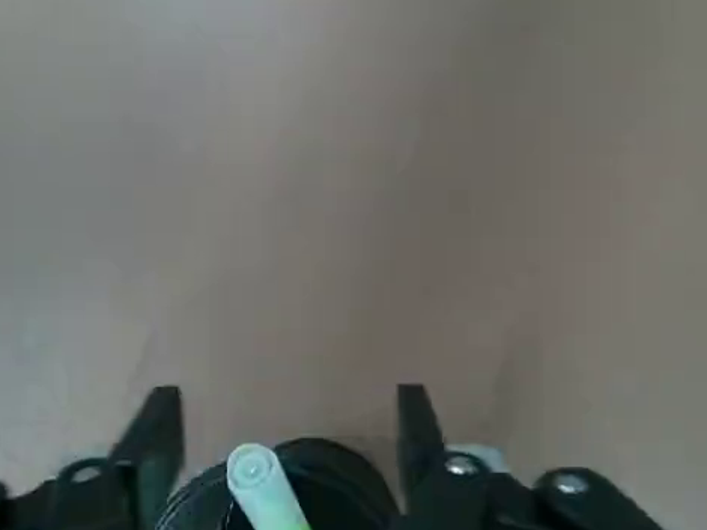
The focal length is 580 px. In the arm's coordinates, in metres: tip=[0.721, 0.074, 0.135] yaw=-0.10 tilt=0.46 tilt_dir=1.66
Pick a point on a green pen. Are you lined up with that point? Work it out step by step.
Green pen: at (268, 509)
Spot straight below the gripper: (334, 408)
Error right in the image ~ -0.010 m
Error up in the image ~ -0.028 m
Image right, in the arm's axes = (cos(yaw), sin(yaw)) = (cos(-0.10), sin(-0.10)) = (0.995, -0.100)
Image up, in the arm's axes = (-sin(yaw), cos(yaw)) = (0.100, 0.995)
Move = error right * image right + error up * image up = -0.010 * (0.995, -0.100) + (-0.028) * (0.100, 0.995) = (-0.013, -0.027) m
Target = tip + move = (0.721, 0.074) + (-0.013, -0.027) = (0.708, 0.047) m
Distance to move = sqrt((-0.013)**2 + (-0.027)**2) = 0.030 m
Lined up (within 0.02 m)? 0.030 >= 0.02, so no
